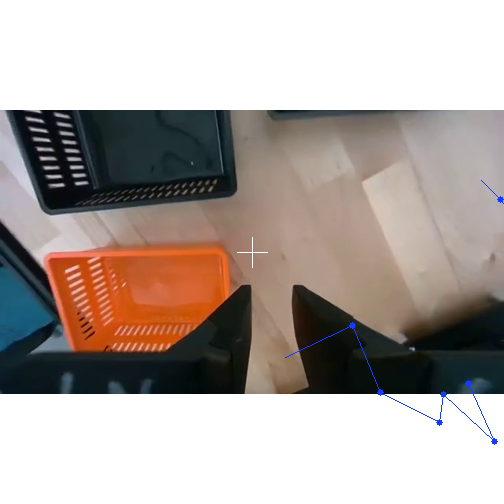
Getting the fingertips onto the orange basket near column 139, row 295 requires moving 0.131 m left, 0.085 m down and 0.143 m forward.
